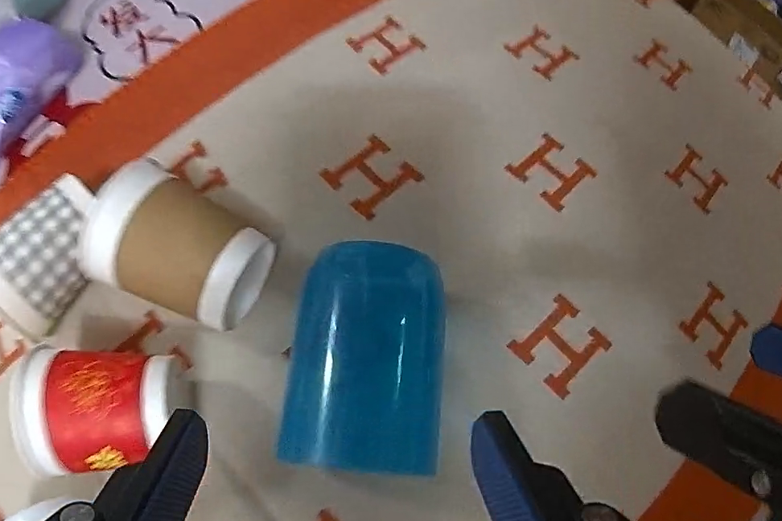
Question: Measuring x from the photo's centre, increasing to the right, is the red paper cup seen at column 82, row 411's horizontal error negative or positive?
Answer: negative

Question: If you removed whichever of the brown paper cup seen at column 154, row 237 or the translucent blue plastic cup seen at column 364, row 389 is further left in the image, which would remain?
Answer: the translucent blue plastic cup

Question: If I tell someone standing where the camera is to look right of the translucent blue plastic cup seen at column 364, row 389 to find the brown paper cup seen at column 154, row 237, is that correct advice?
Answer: no

